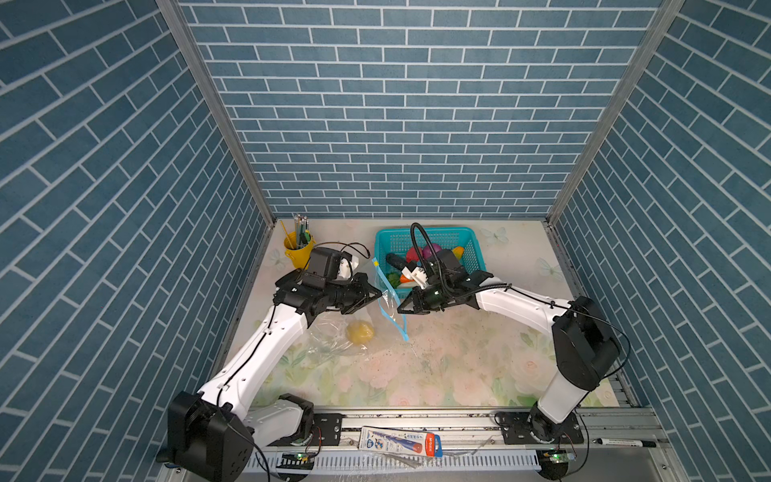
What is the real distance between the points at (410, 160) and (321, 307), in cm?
66.2
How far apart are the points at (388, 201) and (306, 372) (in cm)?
68.8
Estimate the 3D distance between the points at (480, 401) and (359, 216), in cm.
82.2
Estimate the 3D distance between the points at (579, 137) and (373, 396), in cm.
104.2
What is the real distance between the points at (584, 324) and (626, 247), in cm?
50.9
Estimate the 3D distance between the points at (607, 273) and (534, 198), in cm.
39.3
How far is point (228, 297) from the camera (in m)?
0.971
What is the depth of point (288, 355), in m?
0.878
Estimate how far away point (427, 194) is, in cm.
117.4
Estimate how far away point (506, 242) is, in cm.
117.0
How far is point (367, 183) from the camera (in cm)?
113.5
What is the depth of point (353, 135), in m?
0.984
